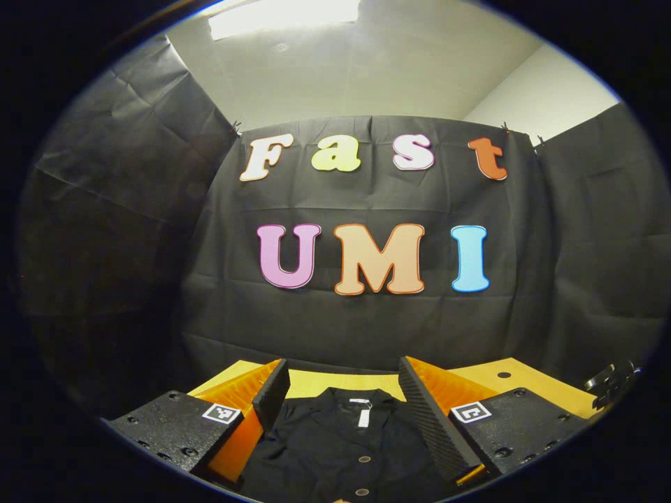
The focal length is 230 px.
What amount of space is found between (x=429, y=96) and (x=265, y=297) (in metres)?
2.416

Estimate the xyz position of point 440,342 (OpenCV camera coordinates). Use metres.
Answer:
(0.389, 0.387, 0.695)

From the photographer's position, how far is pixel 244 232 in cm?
95.5

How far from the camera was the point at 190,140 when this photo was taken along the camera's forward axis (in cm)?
70.6

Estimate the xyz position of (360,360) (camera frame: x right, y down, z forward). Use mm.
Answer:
(91, 476, 756)

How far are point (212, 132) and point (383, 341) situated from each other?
1.347 meters

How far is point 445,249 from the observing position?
73.7cm

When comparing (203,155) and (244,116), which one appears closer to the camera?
(203,155)

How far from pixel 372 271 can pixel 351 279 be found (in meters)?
0.082

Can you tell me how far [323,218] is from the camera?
0.874m

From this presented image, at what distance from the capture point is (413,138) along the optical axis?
32.80 inches

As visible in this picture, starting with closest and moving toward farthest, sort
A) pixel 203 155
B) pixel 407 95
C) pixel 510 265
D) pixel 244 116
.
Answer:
1. pixel 510 265
2. pixel 203 155
3. pixel 407 95
4. pixel 244 116

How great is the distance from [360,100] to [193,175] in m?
1.923

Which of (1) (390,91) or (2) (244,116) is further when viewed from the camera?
(2) (244,116)

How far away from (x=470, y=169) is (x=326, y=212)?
64.5 cm

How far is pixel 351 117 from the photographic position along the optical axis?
952 mm

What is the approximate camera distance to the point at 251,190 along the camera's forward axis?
993 mm

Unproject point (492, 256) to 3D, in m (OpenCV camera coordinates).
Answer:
(0.586, 0.020, 0.680)

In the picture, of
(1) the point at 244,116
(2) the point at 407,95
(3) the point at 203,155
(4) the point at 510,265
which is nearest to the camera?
(4) the point at 510,265

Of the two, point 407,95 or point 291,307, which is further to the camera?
point 407,95

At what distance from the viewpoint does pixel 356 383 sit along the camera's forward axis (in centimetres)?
58.0

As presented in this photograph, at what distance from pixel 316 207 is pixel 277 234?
0.207m

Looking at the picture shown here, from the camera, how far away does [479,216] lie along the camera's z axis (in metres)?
0.707
